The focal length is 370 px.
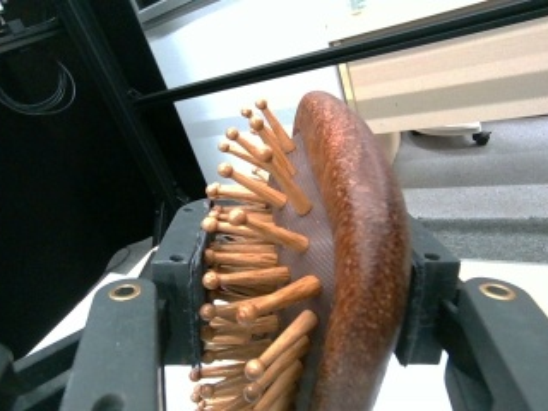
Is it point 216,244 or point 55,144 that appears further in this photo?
point 55,144

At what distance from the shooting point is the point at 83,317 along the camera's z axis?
473 mm

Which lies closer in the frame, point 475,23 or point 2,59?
point 475,23

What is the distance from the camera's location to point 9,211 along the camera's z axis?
3.818 feet

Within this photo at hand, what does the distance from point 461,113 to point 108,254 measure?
4.555ft

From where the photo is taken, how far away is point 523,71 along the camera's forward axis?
1.07 metres

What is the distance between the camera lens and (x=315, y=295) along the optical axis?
8.1cm

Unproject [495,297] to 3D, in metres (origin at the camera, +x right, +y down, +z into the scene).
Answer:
(0.044, 0.018, 0.075)

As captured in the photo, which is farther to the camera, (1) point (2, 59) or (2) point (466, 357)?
(1) point (2, 59)

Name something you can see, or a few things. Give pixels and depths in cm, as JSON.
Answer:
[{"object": "brush", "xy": [346, 257], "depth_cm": 6.9}]

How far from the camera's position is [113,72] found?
50.49 inches

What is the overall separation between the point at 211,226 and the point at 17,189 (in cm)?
137.3

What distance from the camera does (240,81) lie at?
1.06m

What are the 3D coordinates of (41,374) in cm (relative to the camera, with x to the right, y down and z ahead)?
(-4.2, 3.1, 6.5)

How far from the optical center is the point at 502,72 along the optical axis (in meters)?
1.09

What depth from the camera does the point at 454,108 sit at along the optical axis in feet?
3.96

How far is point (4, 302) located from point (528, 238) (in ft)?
5.45

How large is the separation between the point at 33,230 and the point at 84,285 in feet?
0.98
